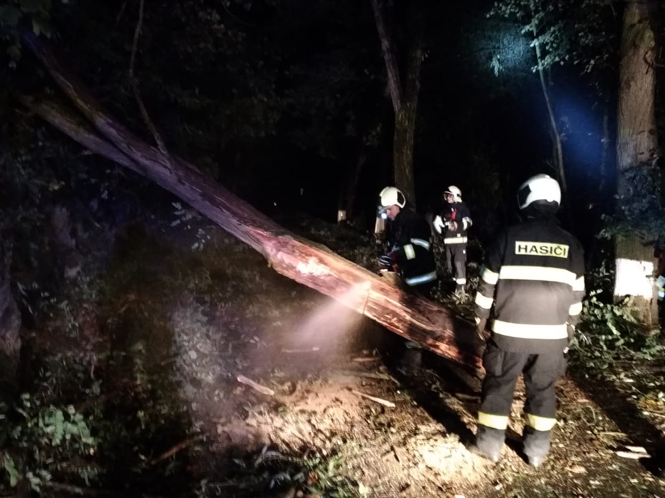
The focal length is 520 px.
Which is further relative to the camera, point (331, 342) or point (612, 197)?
point (612, 197)

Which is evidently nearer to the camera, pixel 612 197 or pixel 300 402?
pixel 300 402

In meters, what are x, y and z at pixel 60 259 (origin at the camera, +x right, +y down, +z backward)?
(-2.91, 0.11, -5.39)

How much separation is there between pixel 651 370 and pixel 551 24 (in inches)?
274

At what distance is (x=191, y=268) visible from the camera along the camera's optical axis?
7.43 m

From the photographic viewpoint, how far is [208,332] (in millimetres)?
5681

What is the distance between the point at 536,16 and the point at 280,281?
658 centimetres

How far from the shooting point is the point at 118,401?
4260 mm

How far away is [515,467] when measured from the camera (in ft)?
12.6

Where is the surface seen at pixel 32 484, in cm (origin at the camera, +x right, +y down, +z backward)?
(-192, 151, -323)

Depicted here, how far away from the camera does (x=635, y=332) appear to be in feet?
21.1

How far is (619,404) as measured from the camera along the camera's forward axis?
16.1 ft

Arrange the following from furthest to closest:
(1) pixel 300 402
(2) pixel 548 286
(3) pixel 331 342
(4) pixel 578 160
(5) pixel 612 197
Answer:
(4) pixel 578 160 > (5) pixel 612 197 > (3) pixel 331 342 > (1) pixel 300 402 > (2) pixel 548 286

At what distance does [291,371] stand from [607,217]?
15.6 ft

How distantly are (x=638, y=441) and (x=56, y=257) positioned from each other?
5.69 meters

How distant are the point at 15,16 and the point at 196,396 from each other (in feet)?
11.1

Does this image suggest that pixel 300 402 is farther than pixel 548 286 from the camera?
Yes

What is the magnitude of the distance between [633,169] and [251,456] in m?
5.95

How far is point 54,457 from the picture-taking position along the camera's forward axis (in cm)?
349

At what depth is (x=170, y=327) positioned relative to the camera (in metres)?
5.60

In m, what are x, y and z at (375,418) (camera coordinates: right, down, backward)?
(0.37, 1.47, -4.50)

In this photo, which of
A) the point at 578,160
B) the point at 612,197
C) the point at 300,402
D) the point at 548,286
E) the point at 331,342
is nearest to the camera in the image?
the point at 548,286

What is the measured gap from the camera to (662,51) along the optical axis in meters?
7.65
